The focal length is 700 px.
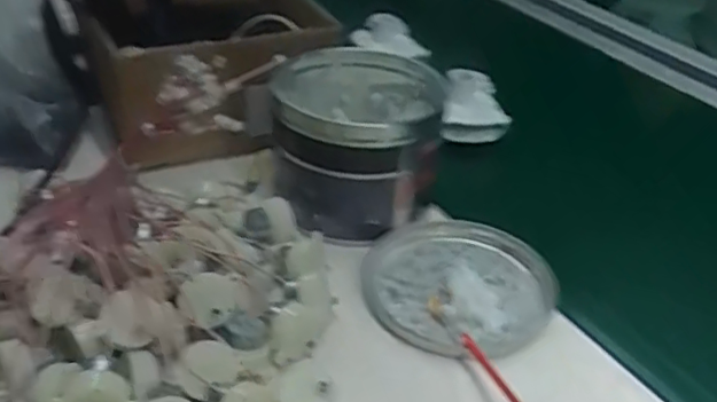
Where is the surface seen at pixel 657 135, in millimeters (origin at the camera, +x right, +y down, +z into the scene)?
(319, -70, 738)

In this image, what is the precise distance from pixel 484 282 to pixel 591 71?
0.32 m

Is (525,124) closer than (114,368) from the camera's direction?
No

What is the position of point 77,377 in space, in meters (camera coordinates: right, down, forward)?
(-0.140, 0.088, 0.346)

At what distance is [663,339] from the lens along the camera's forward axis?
2.697 ft

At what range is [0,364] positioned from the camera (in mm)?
373

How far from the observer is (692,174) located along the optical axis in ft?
2.46

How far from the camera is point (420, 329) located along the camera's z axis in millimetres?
449

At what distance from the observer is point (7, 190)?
57.6 centimetres

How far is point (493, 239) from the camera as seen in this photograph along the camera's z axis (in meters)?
0.52

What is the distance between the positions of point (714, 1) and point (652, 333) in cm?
107.5

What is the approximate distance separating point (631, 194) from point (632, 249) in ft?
0.23

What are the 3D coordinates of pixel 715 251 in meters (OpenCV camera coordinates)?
(0.405, 0.057, 0.777)

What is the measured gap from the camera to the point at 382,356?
416 millimetres

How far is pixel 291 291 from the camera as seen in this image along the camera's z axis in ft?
1.44

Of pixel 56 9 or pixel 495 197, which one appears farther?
pixel 495 197

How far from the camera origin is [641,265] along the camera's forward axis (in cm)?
79.7

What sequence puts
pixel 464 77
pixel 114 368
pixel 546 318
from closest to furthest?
pixel 114 368 < pixel 546 318 < pixel 464 77

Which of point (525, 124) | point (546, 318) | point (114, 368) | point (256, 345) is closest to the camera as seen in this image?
point (114, 368)

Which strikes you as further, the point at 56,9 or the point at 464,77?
the point at 464,77

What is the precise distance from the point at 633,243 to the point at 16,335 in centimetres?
64.9

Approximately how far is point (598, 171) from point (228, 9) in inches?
16.64

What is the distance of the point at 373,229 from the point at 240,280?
134 mm
